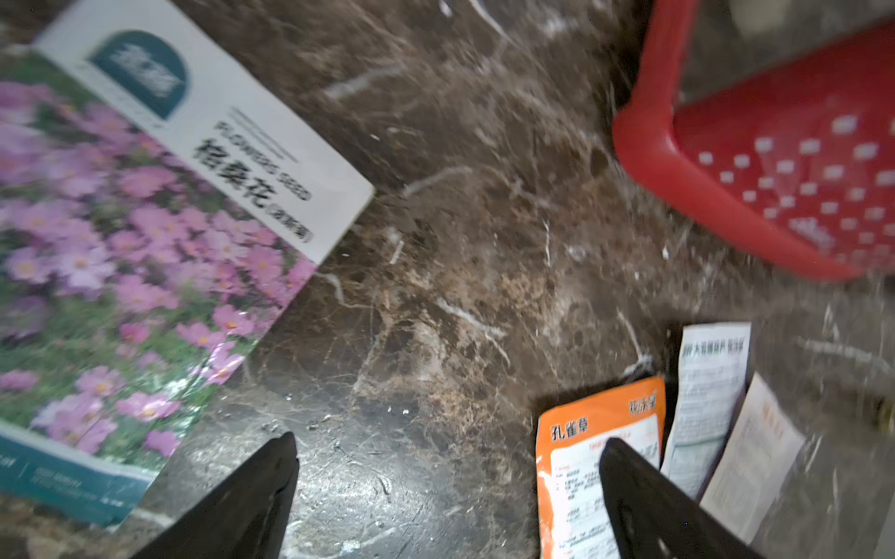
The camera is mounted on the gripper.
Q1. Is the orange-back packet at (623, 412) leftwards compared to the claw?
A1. no

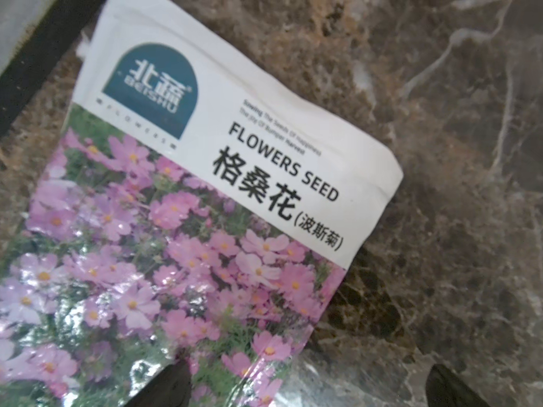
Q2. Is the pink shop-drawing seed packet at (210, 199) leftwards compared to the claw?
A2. yes

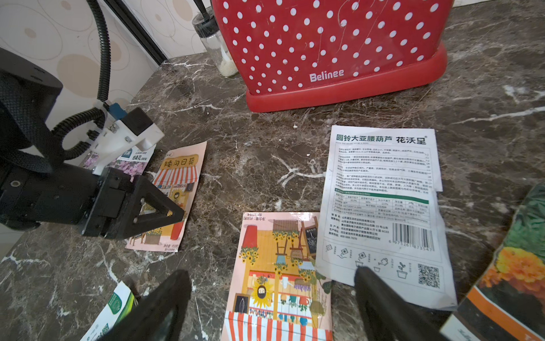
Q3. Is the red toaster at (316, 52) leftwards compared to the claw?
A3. no

